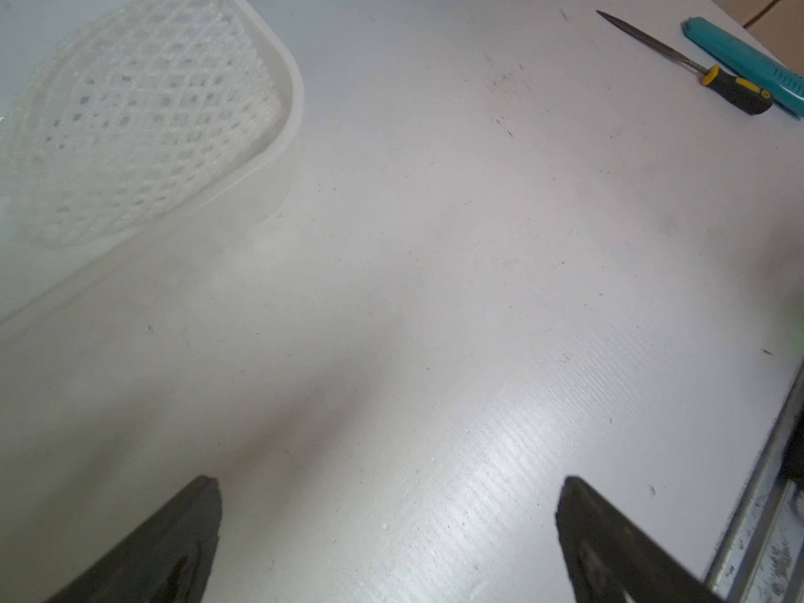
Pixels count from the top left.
Report fingertip-to-screwdriver located at (731, 87) range. In m, please.

0.439 meters

